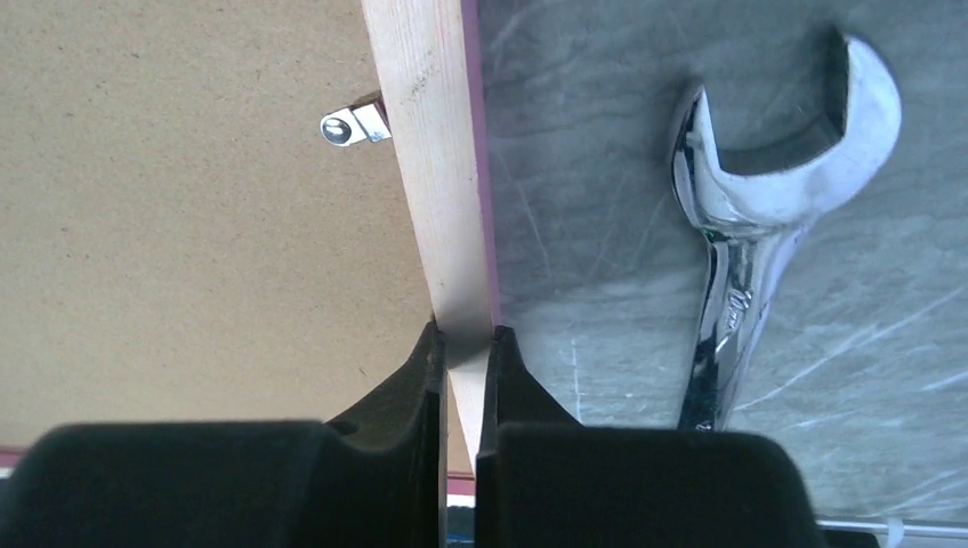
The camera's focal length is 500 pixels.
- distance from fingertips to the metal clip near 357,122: 7.0 centimeters
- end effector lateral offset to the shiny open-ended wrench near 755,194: right by 6.3 centimeters
